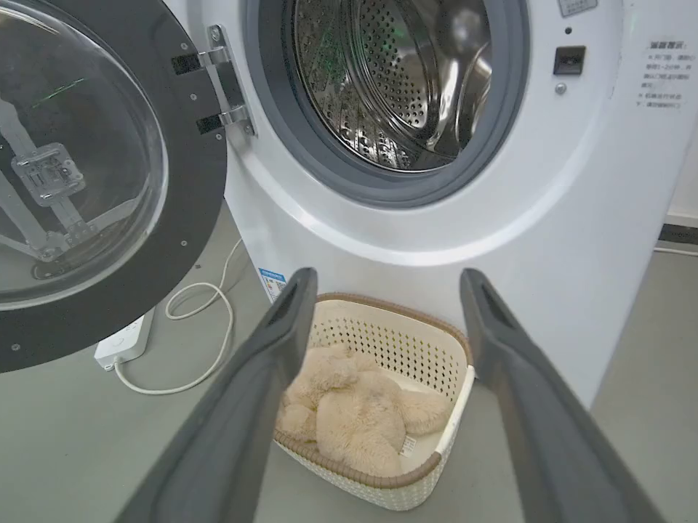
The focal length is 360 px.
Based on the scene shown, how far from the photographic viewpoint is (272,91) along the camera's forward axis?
1.549 ft

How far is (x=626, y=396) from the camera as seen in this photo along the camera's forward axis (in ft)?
1.68

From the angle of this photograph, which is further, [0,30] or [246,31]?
[246,31]

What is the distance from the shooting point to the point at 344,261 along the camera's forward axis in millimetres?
559

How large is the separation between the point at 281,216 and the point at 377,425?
33.8cm

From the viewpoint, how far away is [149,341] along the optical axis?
32.99 inches

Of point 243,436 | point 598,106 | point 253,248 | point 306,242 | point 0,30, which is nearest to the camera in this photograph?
point 243,436

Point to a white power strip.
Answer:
[126, 338]

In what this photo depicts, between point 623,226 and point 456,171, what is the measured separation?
168 mm

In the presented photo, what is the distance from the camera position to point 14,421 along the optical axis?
727mm

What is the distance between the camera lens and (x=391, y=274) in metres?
0.52

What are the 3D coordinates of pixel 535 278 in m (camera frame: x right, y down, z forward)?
(0.209, 0.019, 0.387)

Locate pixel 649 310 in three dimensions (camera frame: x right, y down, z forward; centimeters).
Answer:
(56.7, 9.3, 62.4)

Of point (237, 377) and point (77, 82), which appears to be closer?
point (237, 377)

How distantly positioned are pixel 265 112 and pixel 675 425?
72.6 cm

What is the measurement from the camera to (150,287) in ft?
1.71

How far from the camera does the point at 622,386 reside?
52.5 cm

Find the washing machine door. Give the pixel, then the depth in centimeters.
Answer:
(194, 219), 52.5 centimeters

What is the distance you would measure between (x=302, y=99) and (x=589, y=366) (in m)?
0.52
